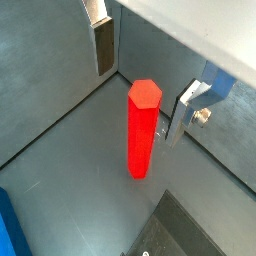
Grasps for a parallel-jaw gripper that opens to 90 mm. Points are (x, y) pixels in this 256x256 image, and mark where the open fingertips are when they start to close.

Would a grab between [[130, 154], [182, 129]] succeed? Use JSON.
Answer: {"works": false, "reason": "slips"}

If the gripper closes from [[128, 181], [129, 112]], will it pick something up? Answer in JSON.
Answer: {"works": false, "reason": "finger_hits_object"}

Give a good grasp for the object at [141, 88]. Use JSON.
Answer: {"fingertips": [[120, 111], [166, 119]]}

